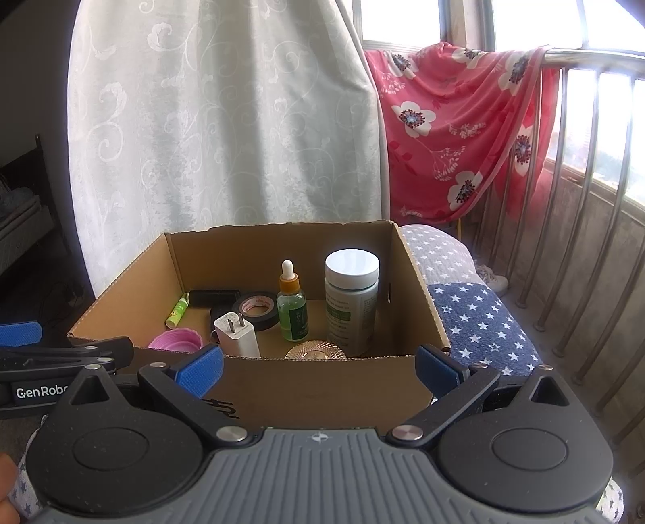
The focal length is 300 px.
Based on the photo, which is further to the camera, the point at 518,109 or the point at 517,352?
the point at 518,109

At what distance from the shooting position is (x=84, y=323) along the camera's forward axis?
0.212m

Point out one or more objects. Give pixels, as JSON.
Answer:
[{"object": "metal railing", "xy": [584, 193]}]

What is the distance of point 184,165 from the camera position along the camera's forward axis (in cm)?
58.7

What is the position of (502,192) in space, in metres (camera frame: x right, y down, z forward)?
(0.815, -0.369, 1.145)

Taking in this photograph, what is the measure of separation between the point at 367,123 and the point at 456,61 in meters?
0.693

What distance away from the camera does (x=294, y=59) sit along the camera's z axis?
85.7 centimetres

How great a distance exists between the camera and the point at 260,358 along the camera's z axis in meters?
0.177

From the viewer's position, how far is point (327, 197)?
1129mm

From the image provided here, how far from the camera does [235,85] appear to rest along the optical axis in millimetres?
755

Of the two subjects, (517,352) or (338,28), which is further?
(338,28)

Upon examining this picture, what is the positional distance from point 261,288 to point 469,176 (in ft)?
3.643

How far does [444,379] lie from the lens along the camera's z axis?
0.093 metres

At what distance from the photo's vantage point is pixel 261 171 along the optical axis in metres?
0.925

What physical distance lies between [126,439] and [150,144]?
619 mm

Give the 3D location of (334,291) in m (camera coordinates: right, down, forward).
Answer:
(0.013, 0.015, 0.279)

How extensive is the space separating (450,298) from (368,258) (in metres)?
0.175
